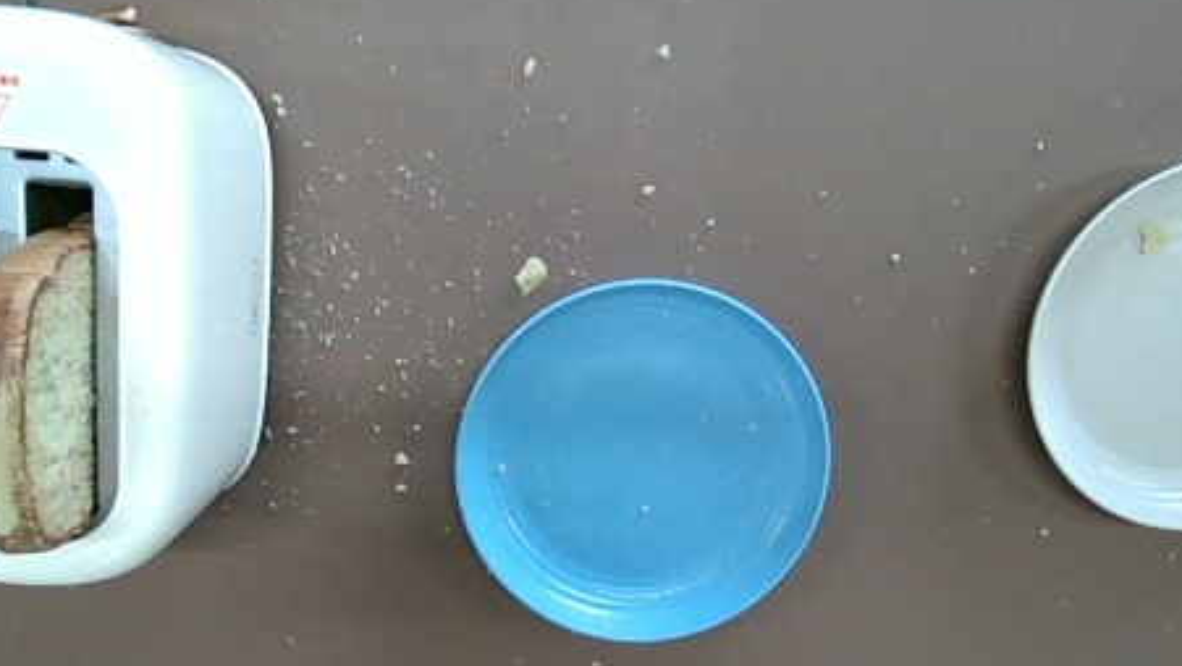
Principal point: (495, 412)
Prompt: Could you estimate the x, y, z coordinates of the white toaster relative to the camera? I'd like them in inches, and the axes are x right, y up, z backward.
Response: (-4.7, 2.9, -15.2)

